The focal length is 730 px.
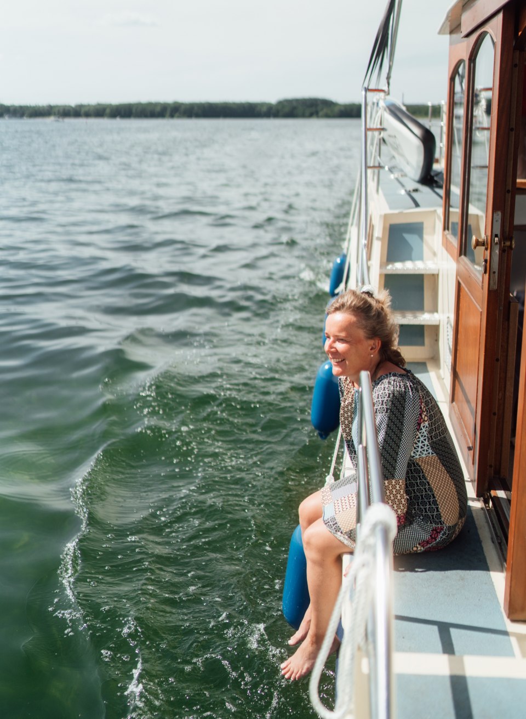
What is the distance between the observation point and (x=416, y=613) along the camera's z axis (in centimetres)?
268

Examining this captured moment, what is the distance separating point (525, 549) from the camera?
8.13ft

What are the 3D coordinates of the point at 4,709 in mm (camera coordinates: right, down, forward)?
(-1313, 1779, 3689)

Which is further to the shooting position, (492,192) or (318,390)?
(318,390)

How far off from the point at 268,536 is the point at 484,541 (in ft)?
7.03

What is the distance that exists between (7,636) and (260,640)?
1.48 meters

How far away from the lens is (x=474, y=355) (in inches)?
139

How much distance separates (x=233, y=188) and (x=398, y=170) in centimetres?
1852

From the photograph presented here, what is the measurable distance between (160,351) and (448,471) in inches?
259

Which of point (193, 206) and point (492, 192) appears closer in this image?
point (492, 192)

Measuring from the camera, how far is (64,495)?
18.9ft

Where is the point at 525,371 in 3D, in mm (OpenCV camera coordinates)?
(834, 37, 2309)

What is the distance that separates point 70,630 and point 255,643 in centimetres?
110

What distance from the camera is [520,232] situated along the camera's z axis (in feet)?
14.3

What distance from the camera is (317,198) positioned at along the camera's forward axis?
24.1 meters

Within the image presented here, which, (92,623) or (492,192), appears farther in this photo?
(92,623)

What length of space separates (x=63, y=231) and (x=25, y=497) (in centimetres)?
1317

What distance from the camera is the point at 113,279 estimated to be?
12.6 meters

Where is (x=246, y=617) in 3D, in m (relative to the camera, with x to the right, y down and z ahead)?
(-0.10, 1.47, 4.14)

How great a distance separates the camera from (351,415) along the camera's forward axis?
310cm

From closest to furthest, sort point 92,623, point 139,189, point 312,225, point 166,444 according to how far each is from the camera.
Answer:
point 92,623, point 166,444, point 312,225, point 139,189

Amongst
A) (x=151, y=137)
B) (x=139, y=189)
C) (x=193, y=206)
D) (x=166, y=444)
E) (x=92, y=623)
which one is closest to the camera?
(x=92, y=623)

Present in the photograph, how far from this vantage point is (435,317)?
541cm
